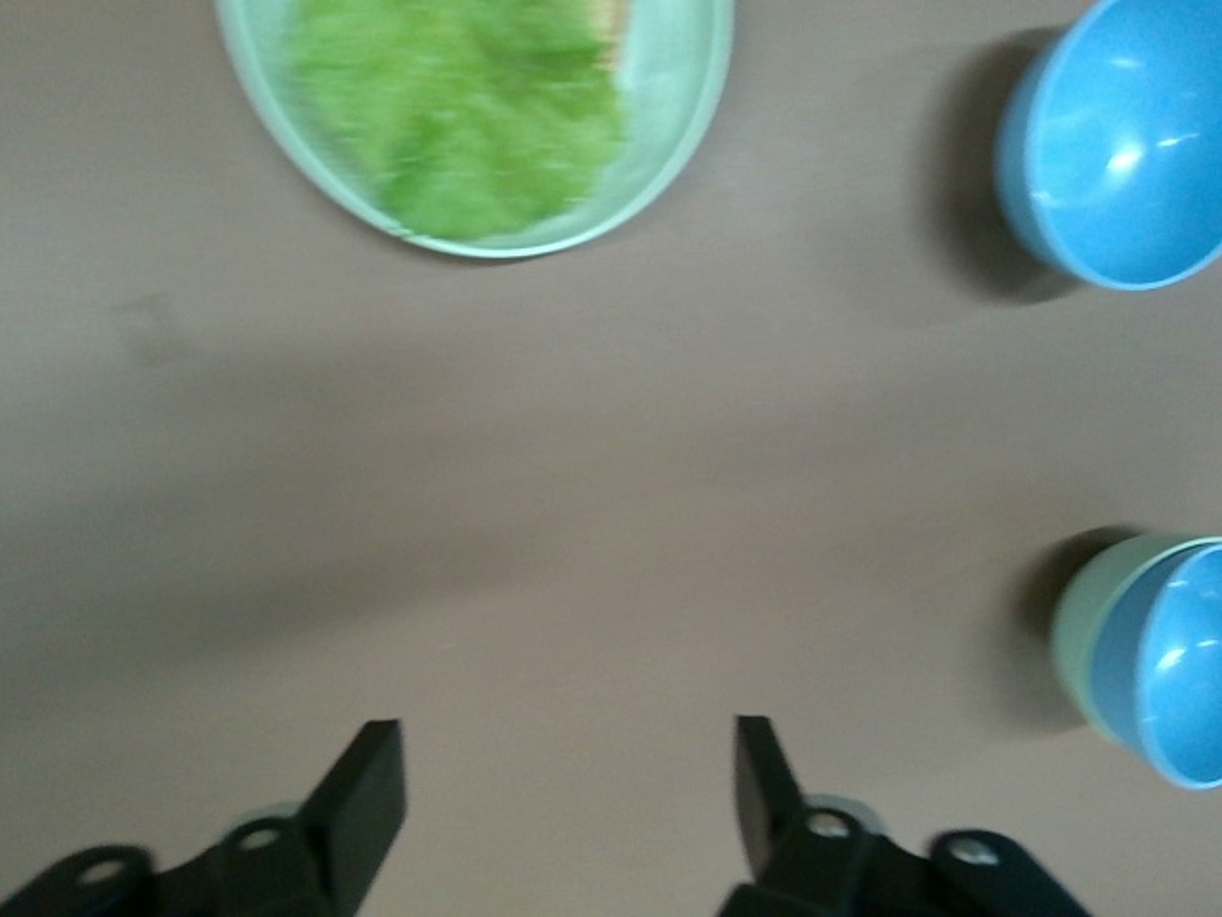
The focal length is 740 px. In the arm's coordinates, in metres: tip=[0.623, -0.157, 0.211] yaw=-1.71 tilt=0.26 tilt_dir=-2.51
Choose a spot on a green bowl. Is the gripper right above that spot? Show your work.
Green bowl: at (1087, 627)
Where the gripper would land: (514, 475)
Offset right in the picture ≈ 0.307 m
Offset up in the picture ≈ -0.098 m
Picture right, in the arm's axes = (cos(yaw), sin(yaw)) = (cos(-1.71), sin(-1.71)) = (-0.139, -0.990)
Picture up, in the arm's axes = (-sin(yaw), cos(yaw)) = (0.990, -0.139)
Move = offset right · picture right + offset up · picture up = 0.307 · (-0.139, -0.990) + (-0.098) · (0.990, -0.139) = (-0.140, -0.290) m
New position = tip + move = (0.623, -0.157) + (-0.140, -0.290) = (0.483, -0.447) m
Length of the move = √((-0.140)² + (-0.290)²) = 0.322 m
Lined up (within 0.02 m)? 0.322 ≥ 0.02, so no
